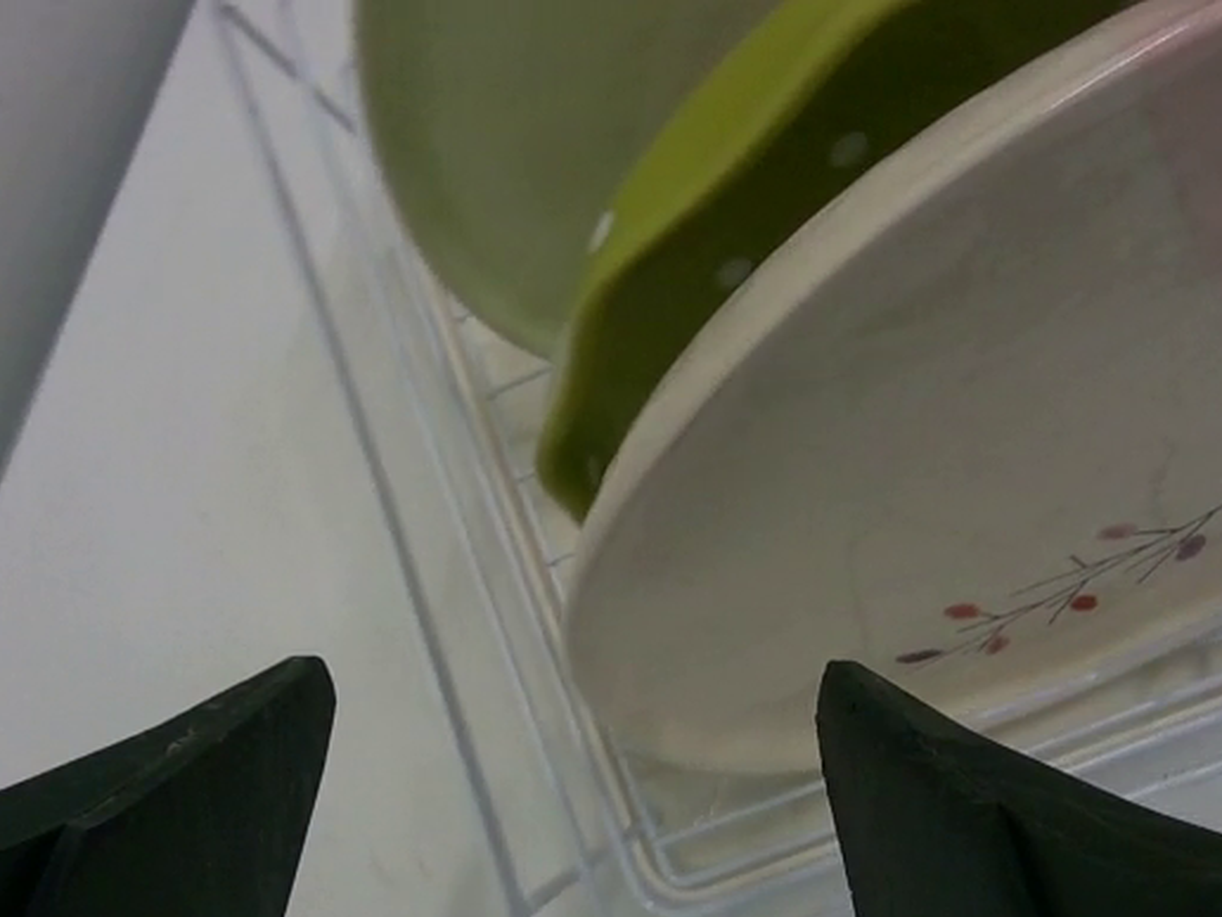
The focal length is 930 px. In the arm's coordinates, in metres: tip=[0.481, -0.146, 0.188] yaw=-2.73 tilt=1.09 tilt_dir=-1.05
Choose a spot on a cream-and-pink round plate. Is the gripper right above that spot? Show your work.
Cream-and-pink round plate: pixel (979, 451)
Spot straight below the gripper: (605, 663)
Offset right in the picture: about 0.069 m
Offset up in the picture: about 0.035 m
Picture right, in the arm's axes = (cos(yaw), sin(yaw)) = (cos(-2.73), sin(-2.73)) = (-0.916, -0.400)
Picture up, in the arm's axes = (-sin(yaw), cos(yaw)) = (0.400, -0.916)
Move = offset right * picture right + offset up * picture up = 0.069 * (-0.916, -0.400) + 0.035 * (0.400, -0.916) = (-0.049, -0.060) m
Goal = tip + move = (0.481, -0.146) + (-0.049, -0.060) = (0.432, -0.206) m
Distance to move = sqrt((-0.049)^2 + (-0.060)^2) = 0.077 m
Lined up (within 0.02 m)? 0.077 >= 0.02, so no
